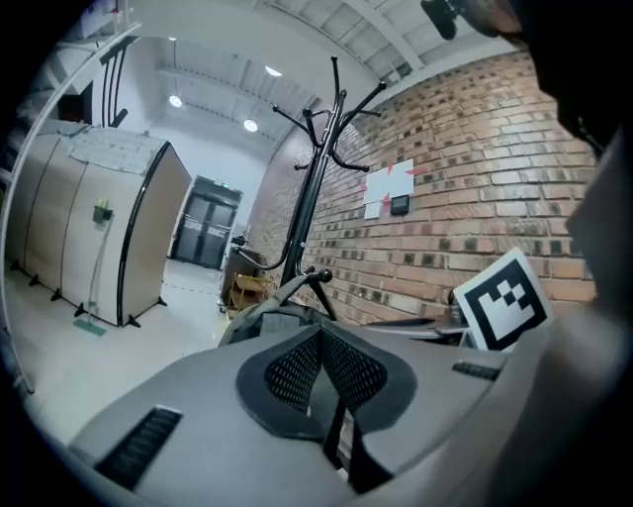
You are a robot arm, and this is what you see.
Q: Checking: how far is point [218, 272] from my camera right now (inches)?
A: I'd estimate 162.8 inches.
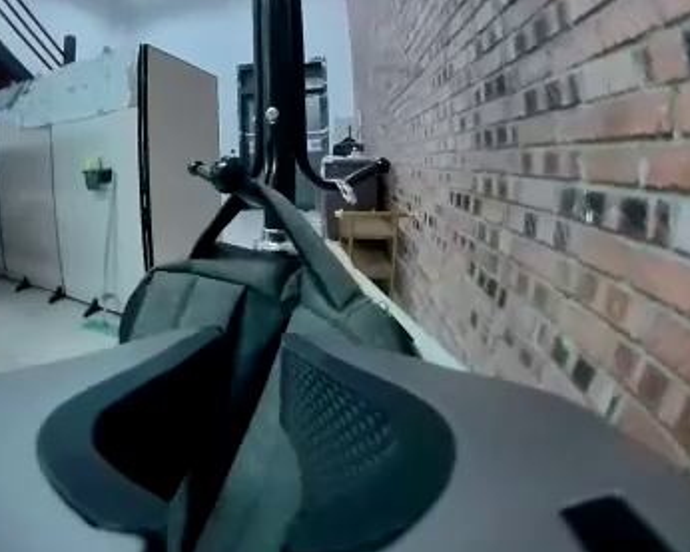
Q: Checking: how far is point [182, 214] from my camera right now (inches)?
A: I'd estimate 68.8 inches.
